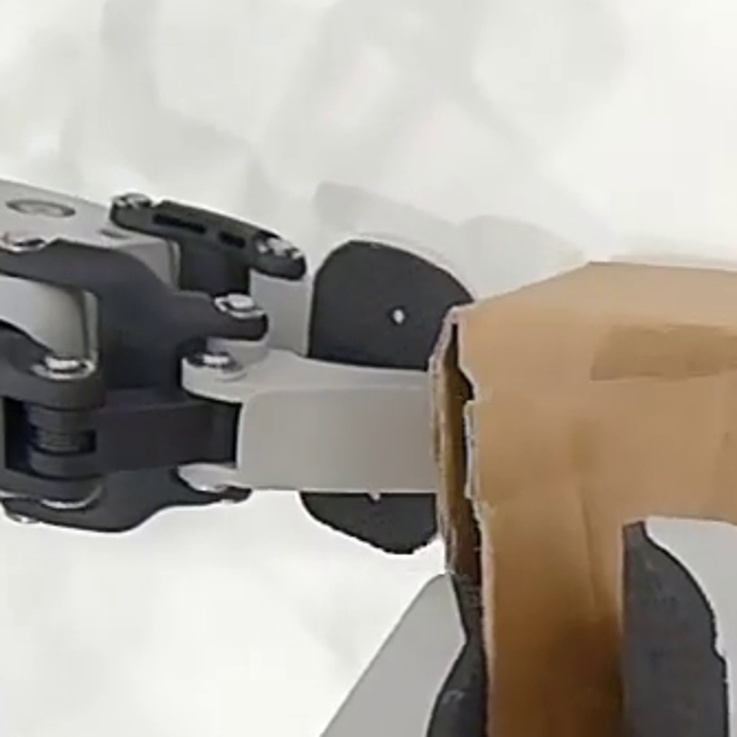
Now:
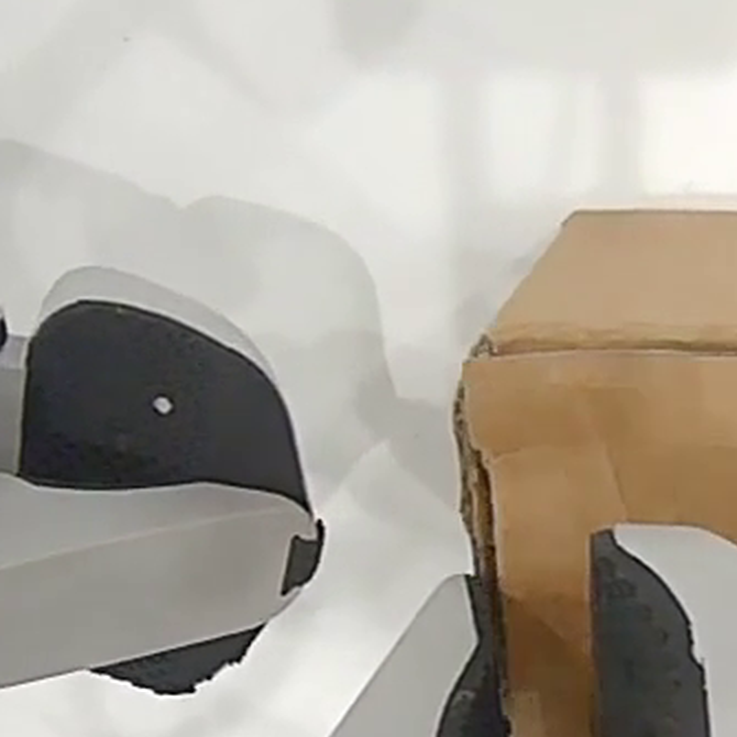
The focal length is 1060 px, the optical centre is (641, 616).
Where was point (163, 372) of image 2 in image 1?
[401, 292]
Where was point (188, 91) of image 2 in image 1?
[465, 141]
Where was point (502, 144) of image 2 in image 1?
[684, 157]
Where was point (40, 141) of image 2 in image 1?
[368, 188]
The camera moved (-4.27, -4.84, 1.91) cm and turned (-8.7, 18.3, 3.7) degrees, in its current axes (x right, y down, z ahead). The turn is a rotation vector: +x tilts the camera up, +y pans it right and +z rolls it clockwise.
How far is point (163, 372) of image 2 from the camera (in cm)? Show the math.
Same point in image 1: (401, 292)
Lens distortion: small
With the camera's turn undone = (401, 292) rotated by (8.7, -18.3, -3.7) degrees = (-62, 73)
Parallax in y = 73 − 372 = -299 px
Pixels from centre = 73 − 616 = -543 px
Depth = (focal length × move down − pixels from centre × move ahead) / parallax = (1060 × (-4.84) − (-543) × 1.91) / (-299) = (-5130.4 − (-1037.13)) / (-299) = -4093.27 / (-299) = 13.7 cm
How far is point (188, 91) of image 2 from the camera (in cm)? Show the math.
Same point in image 1: (465, 141)
Lens distortion: too large to triangulate
Estimated depth ≈ 17.8 cm
